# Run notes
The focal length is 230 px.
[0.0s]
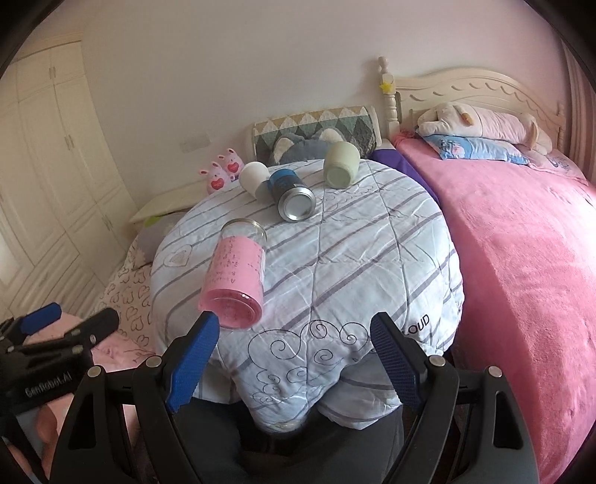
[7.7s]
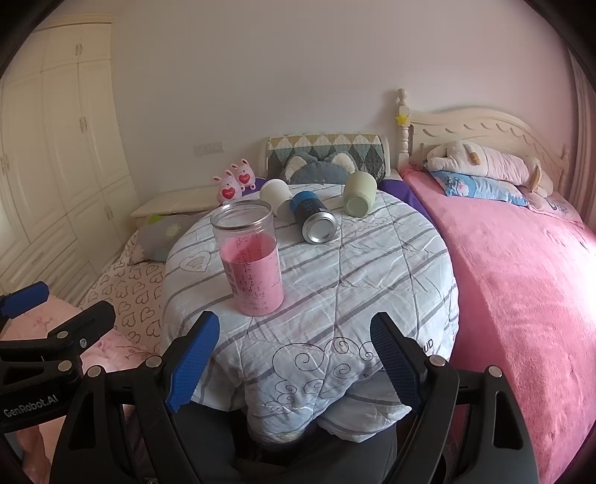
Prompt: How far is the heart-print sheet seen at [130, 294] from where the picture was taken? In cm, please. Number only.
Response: 97.0

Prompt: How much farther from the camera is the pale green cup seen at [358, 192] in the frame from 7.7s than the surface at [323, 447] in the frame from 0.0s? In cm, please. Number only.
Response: 19.3

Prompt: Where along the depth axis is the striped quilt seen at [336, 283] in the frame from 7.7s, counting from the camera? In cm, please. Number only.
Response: 31.6

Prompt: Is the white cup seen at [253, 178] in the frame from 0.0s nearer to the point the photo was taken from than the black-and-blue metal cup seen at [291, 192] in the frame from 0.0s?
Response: Nope

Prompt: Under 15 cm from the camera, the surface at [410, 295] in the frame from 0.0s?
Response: Nope

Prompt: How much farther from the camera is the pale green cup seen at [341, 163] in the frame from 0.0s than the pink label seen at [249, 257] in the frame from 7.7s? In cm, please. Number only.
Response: 17.3

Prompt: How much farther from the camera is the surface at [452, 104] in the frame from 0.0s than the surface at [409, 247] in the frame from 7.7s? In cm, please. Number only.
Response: 44.4

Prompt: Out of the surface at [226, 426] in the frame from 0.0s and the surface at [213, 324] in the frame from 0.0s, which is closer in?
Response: surface at [213, 324] in the frame from 0.0s

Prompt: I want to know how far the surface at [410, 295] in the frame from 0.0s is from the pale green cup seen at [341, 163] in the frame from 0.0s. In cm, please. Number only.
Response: 28.9

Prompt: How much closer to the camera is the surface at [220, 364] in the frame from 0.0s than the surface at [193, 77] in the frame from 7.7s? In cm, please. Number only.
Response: 87.8

